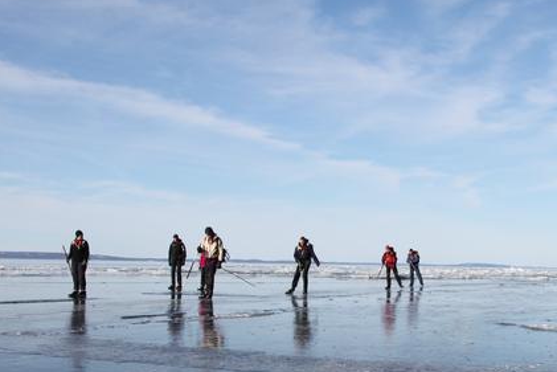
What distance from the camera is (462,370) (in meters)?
8.10

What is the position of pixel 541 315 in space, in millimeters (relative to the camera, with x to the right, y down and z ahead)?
(6962, 3410, 16648)

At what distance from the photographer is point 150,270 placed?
67.2 metres

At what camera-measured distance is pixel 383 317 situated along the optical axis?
53.4 feet

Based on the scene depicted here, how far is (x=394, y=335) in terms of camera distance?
12116 mm

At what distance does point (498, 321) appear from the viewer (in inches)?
592

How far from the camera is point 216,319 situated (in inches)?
605

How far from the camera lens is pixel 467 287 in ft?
120

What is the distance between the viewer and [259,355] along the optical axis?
379 inches

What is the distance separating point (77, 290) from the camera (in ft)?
71.3

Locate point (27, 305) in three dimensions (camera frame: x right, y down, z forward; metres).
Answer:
(-6.55, 3.33, 19.60)
